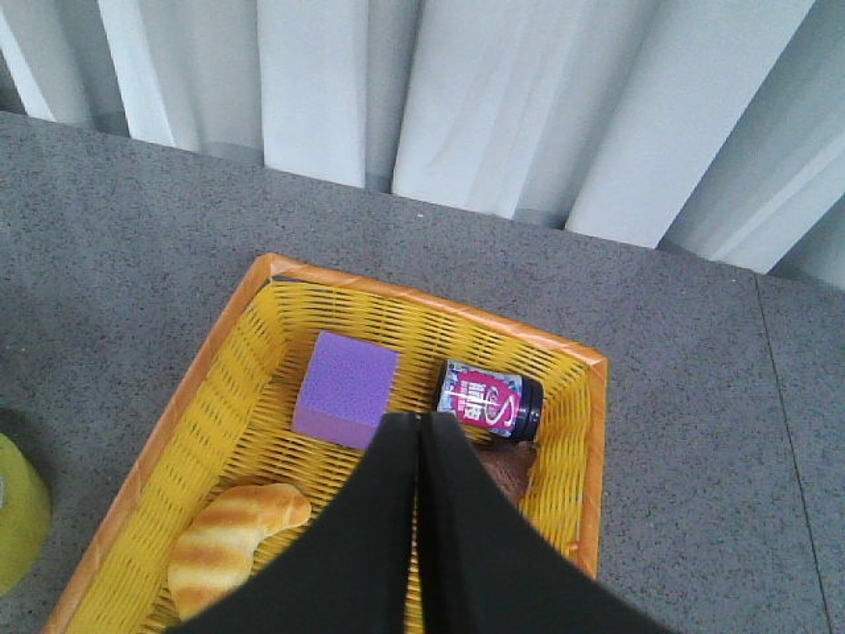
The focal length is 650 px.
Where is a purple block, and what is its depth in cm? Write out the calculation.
Location: (345, 390)
Edges: (331, 440), (359, 341)
Apparent size = sqrt((359 - 331)^2 + (440 - 341)^2) = 103 px
Real size ≈ 7.4 cm
Distance = focal length * real size / apparent size = 650 * 7.4 / 103 = 46.7 cm
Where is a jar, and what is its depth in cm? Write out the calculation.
Location: (497, 402)
Edges: (439, 381), (540, 415)
Apparent size = sqrt((540 - 439)^2 + (415 - 381)^2) = 107 px
Real size ≈ 8.0 cm
Distance = focal length * real size / apparent size = 650 * 8.0 / 107 = 48.6 cm
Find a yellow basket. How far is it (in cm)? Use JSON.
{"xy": [221, 435], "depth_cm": 45.6}
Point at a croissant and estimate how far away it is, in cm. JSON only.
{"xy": [213, 555], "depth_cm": 39.6}
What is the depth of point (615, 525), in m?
0.498
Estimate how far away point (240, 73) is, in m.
0.595
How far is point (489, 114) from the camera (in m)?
0.559
